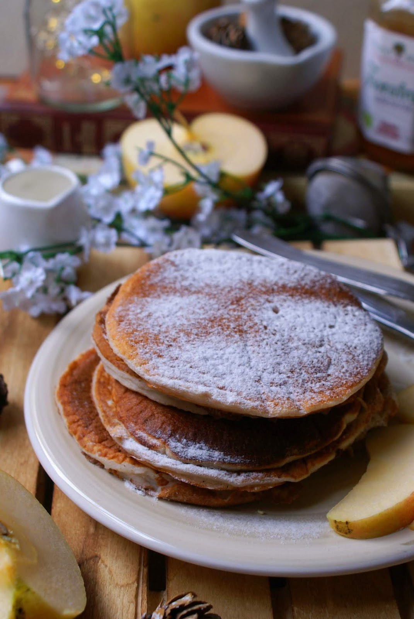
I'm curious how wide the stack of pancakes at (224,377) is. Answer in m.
0.135 m
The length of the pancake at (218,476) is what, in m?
0.110 m
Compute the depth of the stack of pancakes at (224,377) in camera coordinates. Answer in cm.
39.4 cm
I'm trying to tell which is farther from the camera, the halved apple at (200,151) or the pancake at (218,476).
the halved apple
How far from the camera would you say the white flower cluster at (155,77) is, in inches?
20.6 in
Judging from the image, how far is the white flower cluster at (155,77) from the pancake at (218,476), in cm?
23.4 cm
